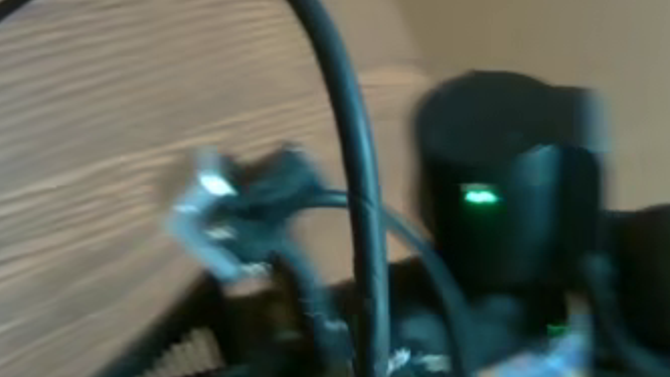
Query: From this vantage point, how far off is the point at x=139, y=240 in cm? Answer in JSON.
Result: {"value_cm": 47.8}
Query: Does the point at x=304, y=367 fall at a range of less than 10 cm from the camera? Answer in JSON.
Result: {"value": false}
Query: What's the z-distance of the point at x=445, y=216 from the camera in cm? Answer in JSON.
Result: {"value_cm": 23.3}
